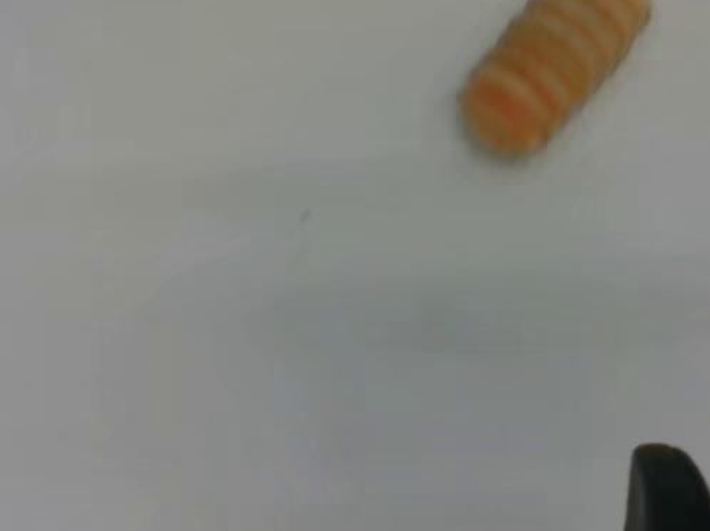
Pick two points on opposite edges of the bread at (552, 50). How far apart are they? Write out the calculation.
Physical size ≈ 6.2 cm
Endpoints: (515, 18), (596, 88)
Size in pixels = √((596 - 515)² + (88 - 18)²) = 107 px
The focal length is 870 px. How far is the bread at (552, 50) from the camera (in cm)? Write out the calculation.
Depth = focal length · physical size / size in pixels = 870 · 6.2 / 107 = 50.4 cm
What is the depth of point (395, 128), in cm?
51.5
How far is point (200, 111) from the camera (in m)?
0.521
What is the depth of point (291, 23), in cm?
54.7
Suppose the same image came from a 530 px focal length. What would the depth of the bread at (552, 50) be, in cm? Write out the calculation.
Depth = focal length · physical size / size in pixels = 530 · 6.2 / 107 = 30.7 cm
